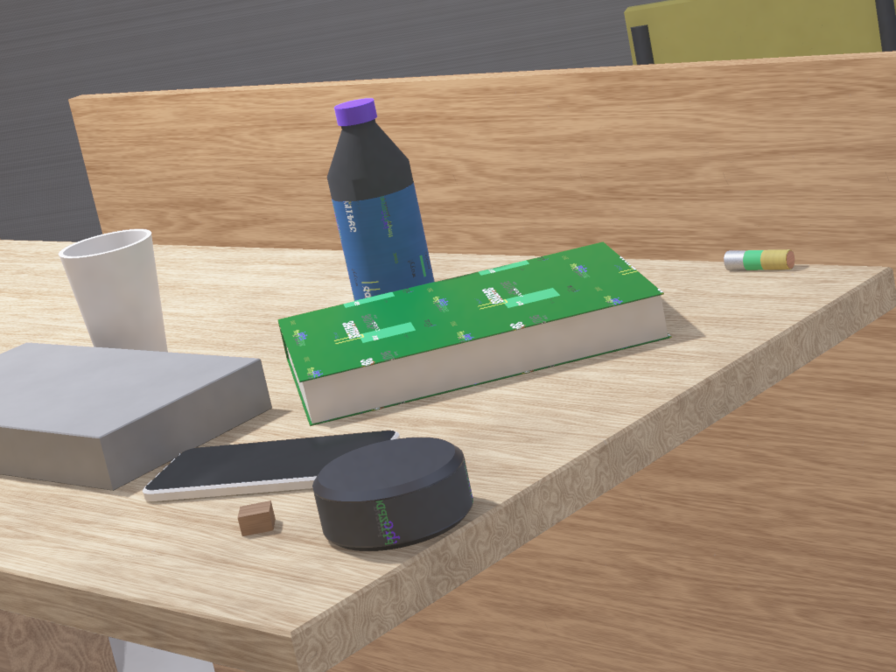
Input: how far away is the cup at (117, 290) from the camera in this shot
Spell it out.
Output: five feet
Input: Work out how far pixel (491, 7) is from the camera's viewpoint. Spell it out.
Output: twelve feet
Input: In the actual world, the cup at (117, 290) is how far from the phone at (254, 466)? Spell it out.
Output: one foot
